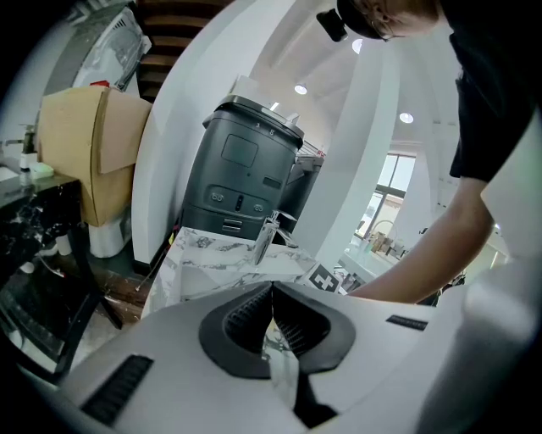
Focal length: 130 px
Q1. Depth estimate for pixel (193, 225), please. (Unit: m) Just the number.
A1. 0.614

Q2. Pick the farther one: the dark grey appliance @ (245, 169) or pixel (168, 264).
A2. dark grey appliance @ (245, 169)

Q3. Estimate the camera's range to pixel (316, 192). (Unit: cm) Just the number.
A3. 65.7

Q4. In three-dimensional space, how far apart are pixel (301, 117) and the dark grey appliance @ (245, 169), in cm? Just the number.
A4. 526.9

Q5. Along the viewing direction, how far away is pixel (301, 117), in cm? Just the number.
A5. 413.1

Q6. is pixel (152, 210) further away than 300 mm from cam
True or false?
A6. True

